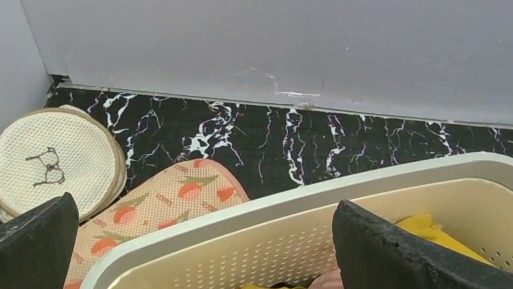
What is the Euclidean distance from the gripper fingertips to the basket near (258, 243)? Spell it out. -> eight inches
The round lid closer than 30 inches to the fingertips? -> yes
